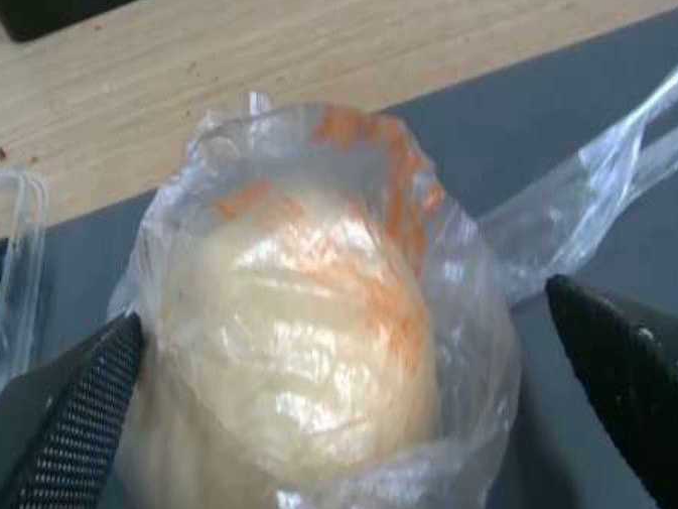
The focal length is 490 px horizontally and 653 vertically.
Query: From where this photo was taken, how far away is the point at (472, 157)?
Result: 187mm
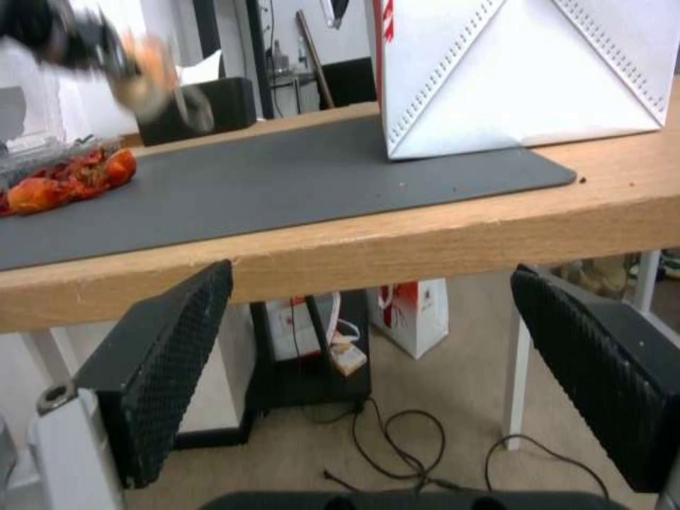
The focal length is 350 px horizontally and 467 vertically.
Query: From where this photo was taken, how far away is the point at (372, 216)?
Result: 203mm
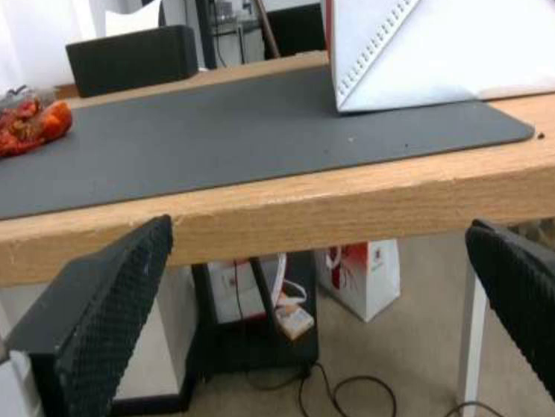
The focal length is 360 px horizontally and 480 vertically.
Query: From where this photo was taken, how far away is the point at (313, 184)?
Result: 194mm
